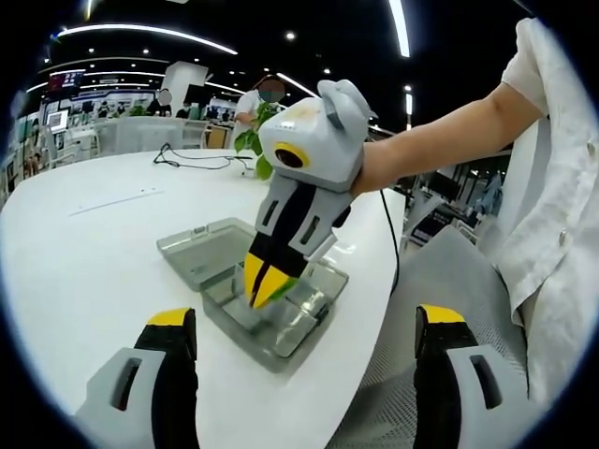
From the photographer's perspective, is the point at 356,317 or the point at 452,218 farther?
the point at 452,218

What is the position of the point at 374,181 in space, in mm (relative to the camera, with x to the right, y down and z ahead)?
(71, -42, 186)

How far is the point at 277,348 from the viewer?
18.3 centimetres

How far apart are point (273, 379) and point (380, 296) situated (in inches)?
9.09

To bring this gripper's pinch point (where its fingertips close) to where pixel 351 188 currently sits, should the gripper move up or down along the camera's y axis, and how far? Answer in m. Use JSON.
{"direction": "up", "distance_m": 0.090}

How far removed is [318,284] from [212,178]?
20.82 inches

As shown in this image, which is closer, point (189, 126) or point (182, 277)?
point (182, 277)

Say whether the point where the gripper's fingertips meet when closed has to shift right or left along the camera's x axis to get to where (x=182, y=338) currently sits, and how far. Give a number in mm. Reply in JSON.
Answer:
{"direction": "left", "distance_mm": 56}

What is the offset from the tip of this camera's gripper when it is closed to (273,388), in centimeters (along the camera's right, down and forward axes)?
(-3.3, 9.9, 2.2)

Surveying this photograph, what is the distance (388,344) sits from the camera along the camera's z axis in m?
0.218

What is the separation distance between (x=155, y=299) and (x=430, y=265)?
440 mm

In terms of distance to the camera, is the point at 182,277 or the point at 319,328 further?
the point at 319,328

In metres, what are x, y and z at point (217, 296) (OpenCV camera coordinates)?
(-0.102, 0.086, 0.205)

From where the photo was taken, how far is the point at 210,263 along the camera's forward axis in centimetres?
23.6

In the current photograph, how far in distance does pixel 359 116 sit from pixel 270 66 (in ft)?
17.615

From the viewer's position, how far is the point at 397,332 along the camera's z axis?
233mm

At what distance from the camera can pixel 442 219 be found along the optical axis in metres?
2.339

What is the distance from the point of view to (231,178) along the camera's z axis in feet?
2.166

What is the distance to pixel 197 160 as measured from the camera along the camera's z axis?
77.5cm

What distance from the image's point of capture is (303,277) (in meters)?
0.296

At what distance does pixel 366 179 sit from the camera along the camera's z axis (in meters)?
0.181

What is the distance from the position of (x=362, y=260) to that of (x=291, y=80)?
5.393 meters

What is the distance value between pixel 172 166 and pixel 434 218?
3007 mm

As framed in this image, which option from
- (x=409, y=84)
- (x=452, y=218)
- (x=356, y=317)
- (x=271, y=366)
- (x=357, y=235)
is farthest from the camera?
(x=409, y=84)

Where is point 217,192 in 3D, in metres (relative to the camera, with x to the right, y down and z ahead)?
(-0.245, -0.089, 0.517)

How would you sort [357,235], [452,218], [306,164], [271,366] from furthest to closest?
1. [452,218]
2. [357,235]
3. [271,366]
4. [306,164]

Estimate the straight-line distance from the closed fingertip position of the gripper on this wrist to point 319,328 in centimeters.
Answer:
13.2
